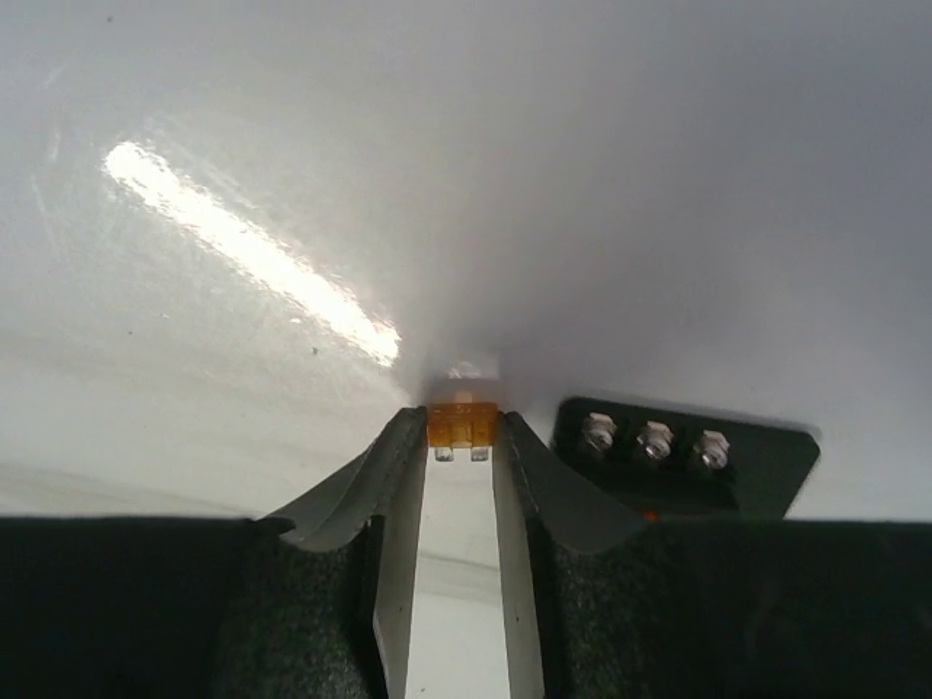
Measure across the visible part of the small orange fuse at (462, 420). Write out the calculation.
Physical size ≈ 1.2 cm
Edge pixels: (462, 401), (462, 447)
Apparent size = 447 - 401 = 46 px
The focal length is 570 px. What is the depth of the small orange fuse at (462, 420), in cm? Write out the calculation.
Depth = focal length * physical size / apparent size = 570 * 1.2 / 46 = 14.9 cm
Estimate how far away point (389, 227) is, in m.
0.13
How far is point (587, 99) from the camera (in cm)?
11.6
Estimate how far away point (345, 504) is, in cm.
8.3
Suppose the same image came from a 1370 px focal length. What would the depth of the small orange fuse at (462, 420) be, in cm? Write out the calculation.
Depth = focal length * physical size / apparent size = 1370 * 1.2 / 46 = 35.7 cm
